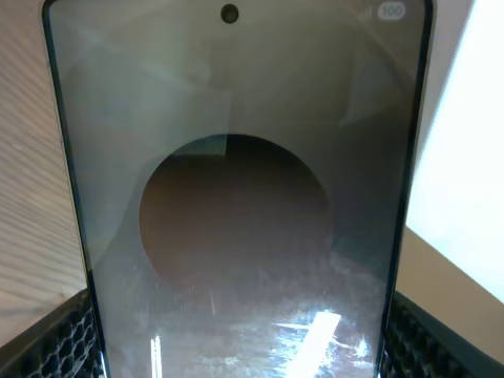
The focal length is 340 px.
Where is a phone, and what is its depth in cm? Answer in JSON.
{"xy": [238, 101], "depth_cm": 7.6}
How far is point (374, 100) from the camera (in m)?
0.07
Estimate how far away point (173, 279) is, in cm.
9.0
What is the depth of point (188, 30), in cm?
7.1
